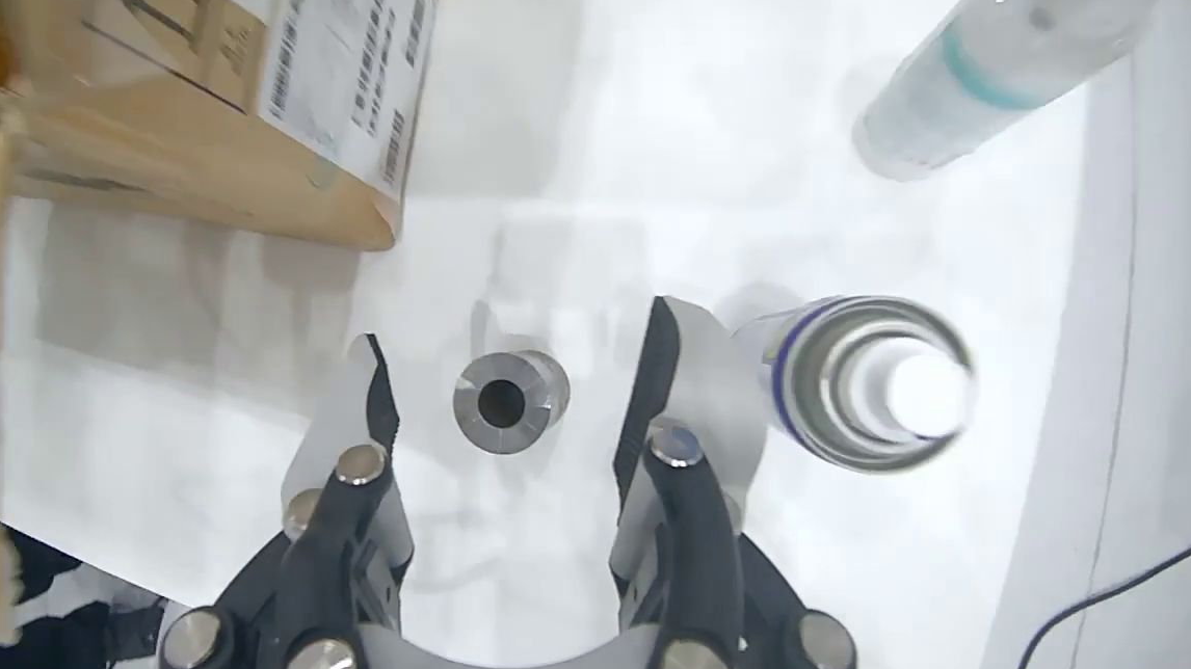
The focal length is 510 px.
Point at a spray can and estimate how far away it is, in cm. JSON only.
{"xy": [867, 380], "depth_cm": 10.6}
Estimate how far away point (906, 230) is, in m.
0.203
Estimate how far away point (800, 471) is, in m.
0.211
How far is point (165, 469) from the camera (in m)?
0.283
